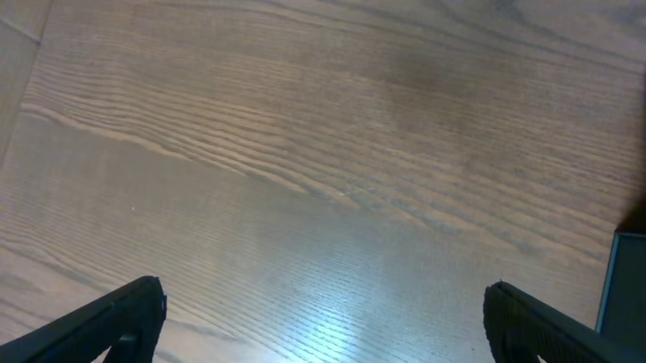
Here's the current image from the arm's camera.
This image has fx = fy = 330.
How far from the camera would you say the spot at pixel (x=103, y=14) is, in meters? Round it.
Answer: 0.46
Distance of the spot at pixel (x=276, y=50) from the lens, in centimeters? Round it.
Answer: 39
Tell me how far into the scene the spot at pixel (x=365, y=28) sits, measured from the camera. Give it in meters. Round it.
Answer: 0.37
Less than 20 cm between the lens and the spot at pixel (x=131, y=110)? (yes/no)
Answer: no
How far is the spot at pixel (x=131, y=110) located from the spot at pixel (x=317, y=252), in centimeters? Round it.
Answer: 31
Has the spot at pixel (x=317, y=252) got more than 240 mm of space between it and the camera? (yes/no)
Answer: yes
